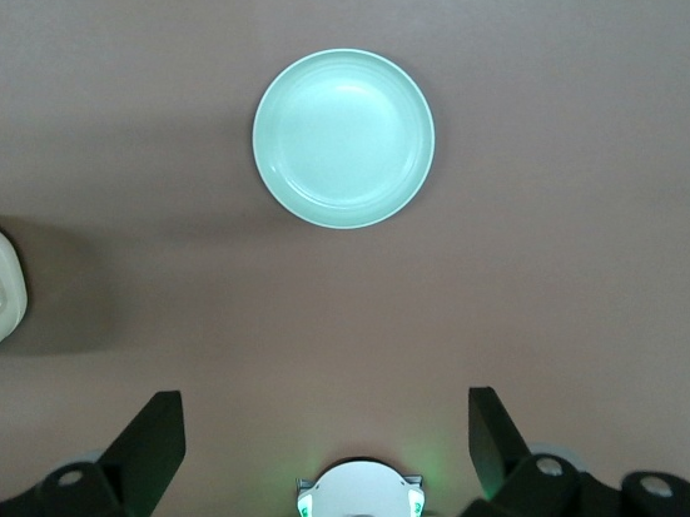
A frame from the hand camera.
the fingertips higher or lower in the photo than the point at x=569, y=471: higher
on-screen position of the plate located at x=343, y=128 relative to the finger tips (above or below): above
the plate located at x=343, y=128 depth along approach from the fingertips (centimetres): 40.1
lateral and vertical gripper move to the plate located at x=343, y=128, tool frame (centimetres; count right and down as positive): [-1.2, -10.2]
